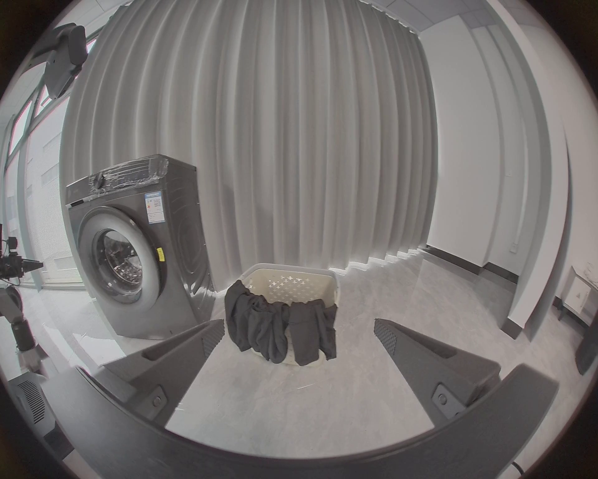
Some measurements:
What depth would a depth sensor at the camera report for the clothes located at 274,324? About 45.1 cm
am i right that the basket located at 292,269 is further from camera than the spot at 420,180 No
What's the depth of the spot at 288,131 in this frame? About 91.5 cm
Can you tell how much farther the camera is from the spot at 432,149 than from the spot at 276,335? About 85.6 cm
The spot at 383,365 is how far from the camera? About 53.5 cm
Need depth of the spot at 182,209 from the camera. About 61.5 cm
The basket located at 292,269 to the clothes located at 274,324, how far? About 29.0 cm
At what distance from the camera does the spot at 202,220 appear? About 86.4 cm
